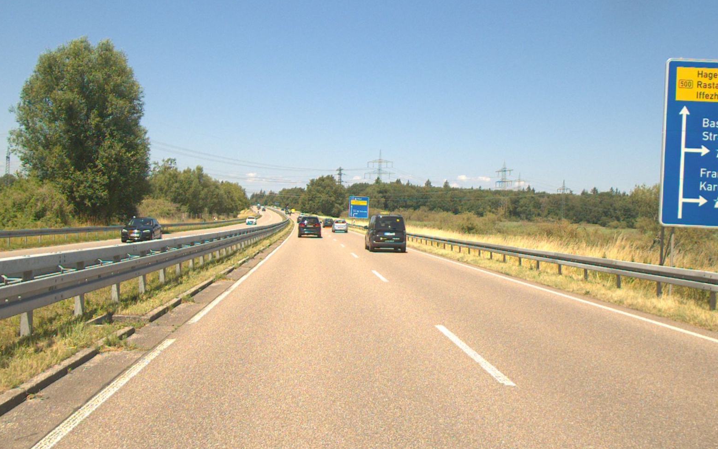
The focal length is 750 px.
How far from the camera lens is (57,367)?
272 inches

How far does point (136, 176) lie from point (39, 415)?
184 ft

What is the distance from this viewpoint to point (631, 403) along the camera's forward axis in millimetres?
6513

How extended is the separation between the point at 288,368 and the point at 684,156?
1239cm

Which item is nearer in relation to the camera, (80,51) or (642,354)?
(642,354)

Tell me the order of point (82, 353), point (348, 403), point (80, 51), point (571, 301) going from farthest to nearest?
1. point (80, 51)
2. point (571, 301)
3. point (82, 353)
4. point (348, 403)

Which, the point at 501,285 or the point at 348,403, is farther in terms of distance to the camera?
the point at 501,285

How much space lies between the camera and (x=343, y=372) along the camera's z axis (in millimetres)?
7531

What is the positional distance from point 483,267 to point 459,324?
14575 mm

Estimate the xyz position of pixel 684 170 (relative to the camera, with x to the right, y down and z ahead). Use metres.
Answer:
(7.17, -1.12, 16.63)

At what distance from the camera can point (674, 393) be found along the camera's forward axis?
6905 mm

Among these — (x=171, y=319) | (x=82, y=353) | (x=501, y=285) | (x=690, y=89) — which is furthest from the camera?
(x=501, y=285)

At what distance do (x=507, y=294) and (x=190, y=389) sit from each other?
424 inches

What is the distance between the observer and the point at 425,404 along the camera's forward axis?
20.1 feet

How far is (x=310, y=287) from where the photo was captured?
55.1ft

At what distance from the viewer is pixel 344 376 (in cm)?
719

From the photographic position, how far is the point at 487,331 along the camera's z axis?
34.4ft

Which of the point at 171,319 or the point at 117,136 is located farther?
the point at 117,136

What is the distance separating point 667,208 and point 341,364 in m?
11.4

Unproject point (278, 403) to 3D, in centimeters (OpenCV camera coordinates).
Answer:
(-66, 141, 614)

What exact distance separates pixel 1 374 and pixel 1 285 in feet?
7.64

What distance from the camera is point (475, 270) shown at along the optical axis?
24.2 m

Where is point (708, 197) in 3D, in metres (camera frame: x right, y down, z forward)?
(7.69, -0.58, 16.64)
